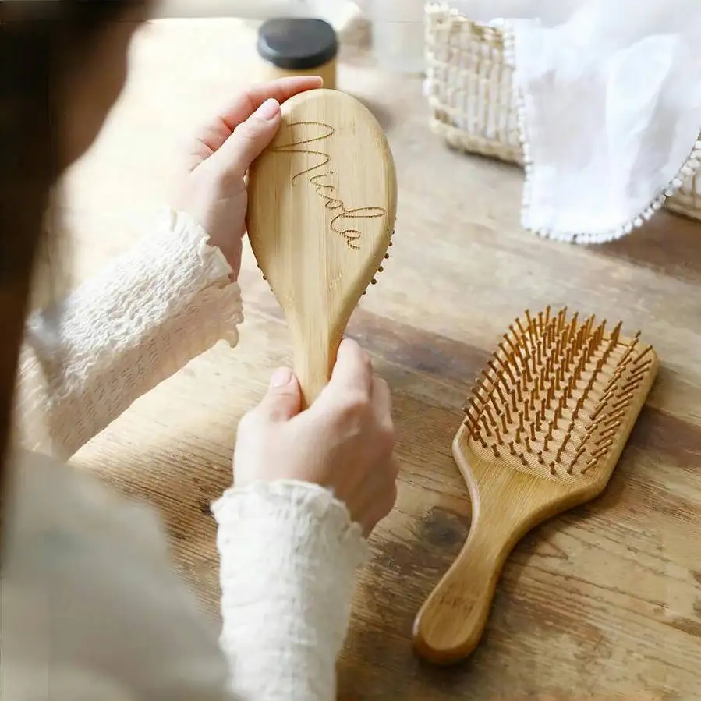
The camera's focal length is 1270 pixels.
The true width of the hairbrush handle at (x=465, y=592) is 3.0 centimeters.
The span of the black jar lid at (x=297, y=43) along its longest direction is 6.1 centimeters.
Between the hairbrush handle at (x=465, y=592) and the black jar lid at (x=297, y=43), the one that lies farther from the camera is the black jar lid.
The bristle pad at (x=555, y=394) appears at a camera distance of 78.8 centimeters.
